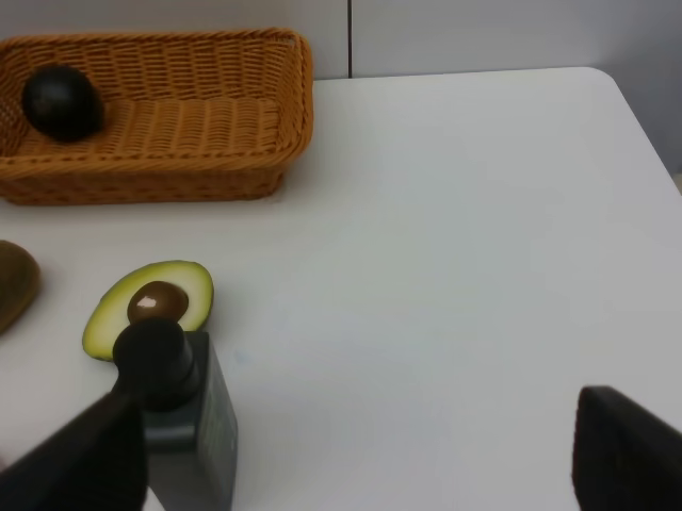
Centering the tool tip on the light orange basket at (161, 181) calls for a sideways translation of 0.145 m left.
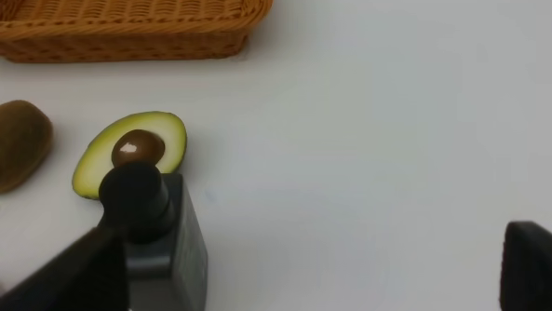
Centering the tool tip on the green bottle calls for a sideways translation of 0.077 m left.
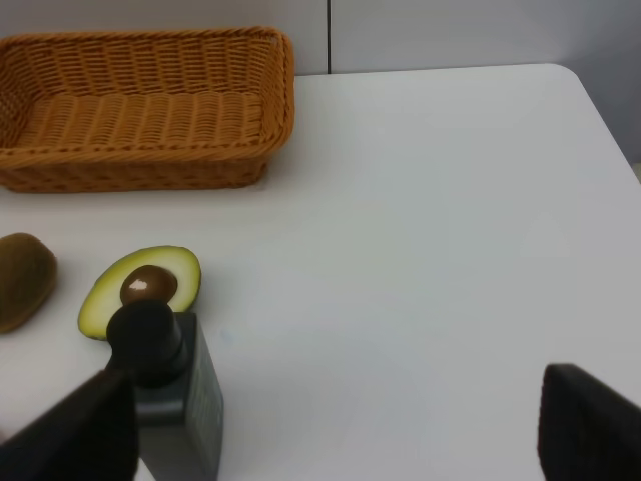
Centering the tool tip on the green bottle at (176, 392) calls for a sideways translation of 0.075 m left.
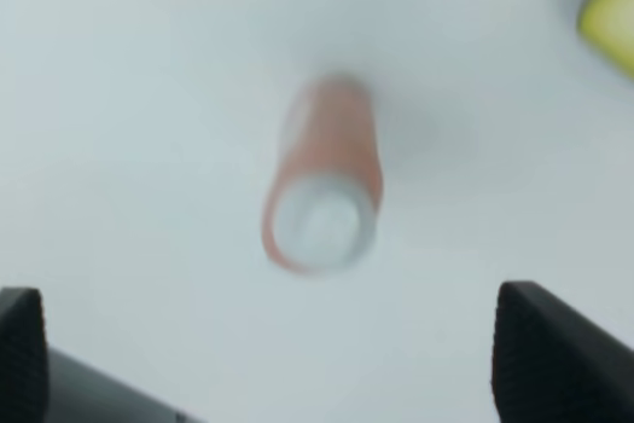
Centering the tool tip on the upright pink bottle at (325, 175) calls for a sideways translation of 0.017 m right.
